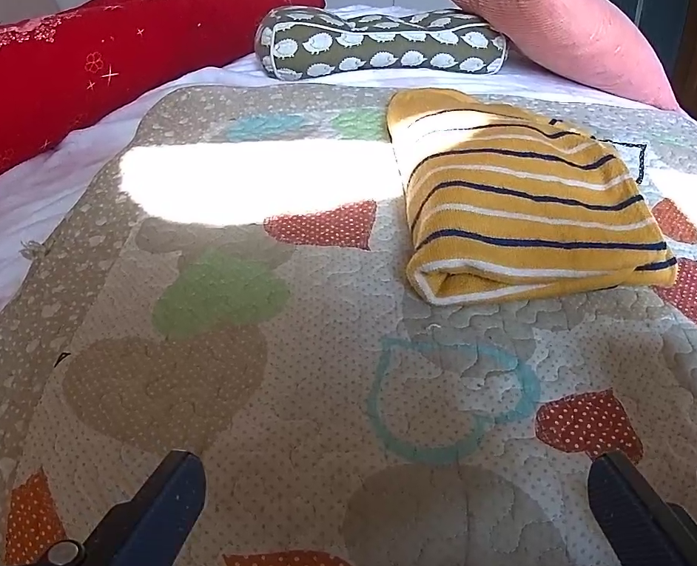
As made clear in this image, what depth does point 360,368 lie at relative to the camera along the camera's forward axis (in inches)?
9.83

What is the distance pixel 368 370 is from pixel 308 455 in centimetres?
6.3

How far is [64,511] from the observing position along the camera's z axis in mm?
174

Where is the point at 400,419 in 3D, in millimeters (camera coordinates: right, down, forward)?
(26, 68, 220)

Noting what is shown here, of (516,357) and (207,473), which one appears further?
(516,357)

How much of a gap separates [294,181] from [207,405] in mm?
248

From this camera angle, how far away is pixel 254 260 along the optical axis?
0.332 meters

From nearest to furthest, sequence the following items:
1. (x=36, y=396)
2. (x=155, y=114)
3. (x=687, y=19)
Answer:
(x=36, y=396), (x=155, y=114), (x=687, y=19)

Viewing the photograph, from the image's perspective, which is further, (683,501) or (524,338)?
(524,338)

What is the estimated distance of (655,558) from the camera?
0.204ft

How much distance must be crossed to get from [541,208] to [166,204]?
32.3cm

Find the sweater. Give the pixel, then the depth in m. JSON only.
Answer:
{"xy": [529, 214], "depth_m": 0.283}

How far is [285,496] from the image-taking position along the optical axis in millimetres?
188

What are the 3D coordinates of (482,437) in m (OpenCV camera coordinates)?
(0.065, 0.075, 0.207)

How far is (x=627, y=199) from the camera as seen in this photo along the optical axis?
28.9cm

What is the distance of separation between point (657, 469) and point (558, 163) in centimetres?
23.1

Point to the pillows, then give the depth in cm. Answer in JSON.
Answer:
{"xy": [537, 19], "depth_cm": 52.7}

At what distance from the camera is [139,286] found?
316 millimetres

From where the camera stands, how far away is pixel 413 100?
0.452 meters
